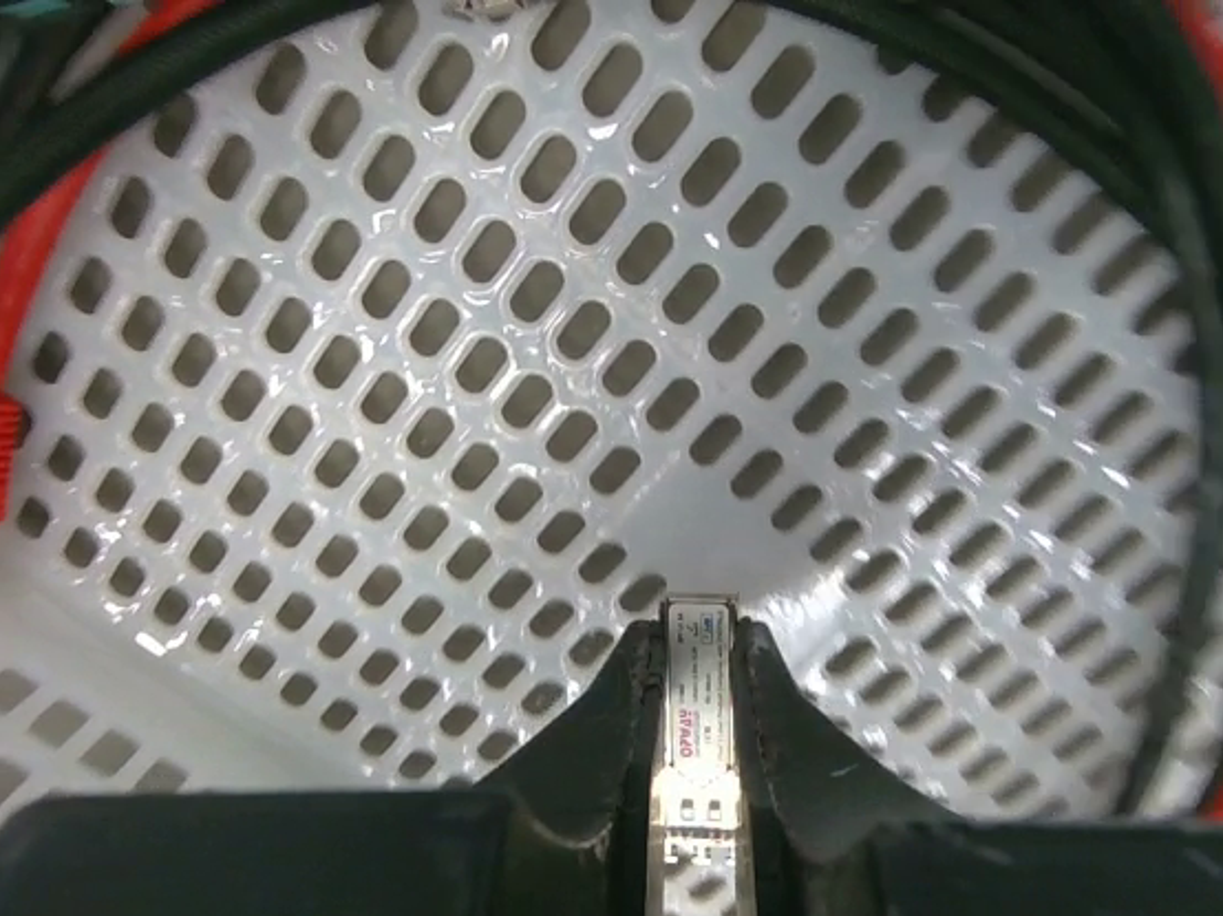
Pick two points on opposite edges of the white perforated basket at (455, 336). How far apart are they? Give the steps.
Physical span ≈ 19.9 cm
Edge pixels: (30, 417), (1192, 401)
Apparent span = √((1192 − 30)² + (417 − 401)²) = 1162 px
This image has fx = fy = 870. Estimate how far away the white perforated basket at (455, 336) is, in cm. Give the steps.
Distance = focal length × physical span ÷ apparent span = 870 × 19.9 ÷ 1162 = 14.9 cm
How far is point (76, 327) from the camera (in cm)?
14.3
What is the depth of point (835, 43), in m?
0.122
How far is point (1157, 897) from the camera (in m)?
0.031
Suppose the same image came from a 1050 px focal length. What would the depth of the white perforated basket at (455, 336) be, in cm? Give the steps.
Distance = focal length × physical span ÷ apparent span = 1050 × 19.9 ÷ 1162 = 18.0 cm
